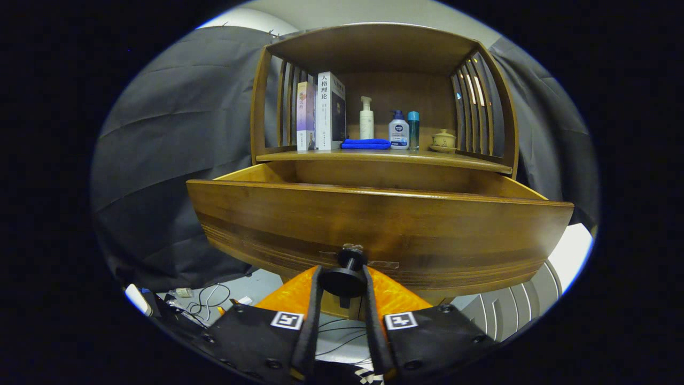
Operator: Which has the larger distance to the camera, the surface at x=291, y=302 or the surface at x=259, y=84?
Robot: I'd go with the surface at x=259, y=84.
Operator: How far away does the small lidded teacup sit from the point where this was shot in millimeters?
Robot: It's 434 mm away.
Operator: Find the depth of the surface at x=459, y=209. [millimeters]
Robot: 113 mm or so.
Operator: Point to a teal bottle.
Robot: x=414, y=130
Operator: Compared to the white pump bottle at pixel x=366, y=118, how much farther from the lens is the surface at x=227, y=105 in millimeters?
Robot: 171 mm farther.
